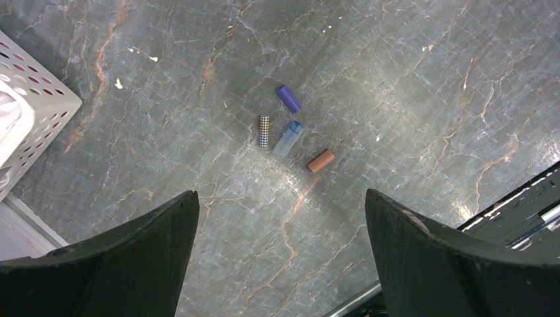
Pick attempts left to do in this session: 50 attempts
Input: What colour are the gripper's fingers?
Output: The gripper's fingers are black.
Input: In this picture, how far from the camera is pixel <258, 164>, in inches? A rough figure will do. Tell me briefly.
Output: Its depth is about 13 inches.
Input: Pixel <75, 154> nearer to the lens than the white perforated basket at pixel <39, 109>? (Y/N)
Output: N
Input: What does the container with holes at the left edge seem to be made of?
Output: It seems to be made of plastic.
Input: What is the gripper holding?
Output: Nothing
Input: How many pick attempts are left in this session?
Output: There are 50 attempts left.
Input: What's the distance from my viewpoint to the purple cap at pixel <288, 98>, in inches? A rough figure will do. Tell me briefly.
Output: That's 12 inches.
